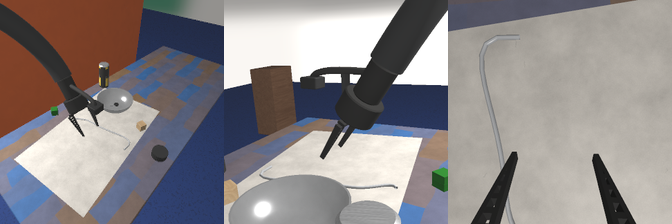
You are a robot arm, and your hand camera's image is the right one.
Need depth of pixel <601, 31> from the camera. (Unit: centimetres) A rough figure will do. 18cm.
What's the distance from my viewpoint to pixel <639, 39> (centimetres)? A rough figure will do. 18cm.
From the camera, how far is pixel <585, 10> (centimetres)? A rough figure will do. 18cm.
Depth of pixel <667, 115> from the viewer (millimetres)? 175mm.
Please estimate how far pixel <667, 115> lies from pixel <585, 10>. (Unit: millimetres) 159mm.
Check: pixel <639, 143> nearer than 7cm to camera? No.
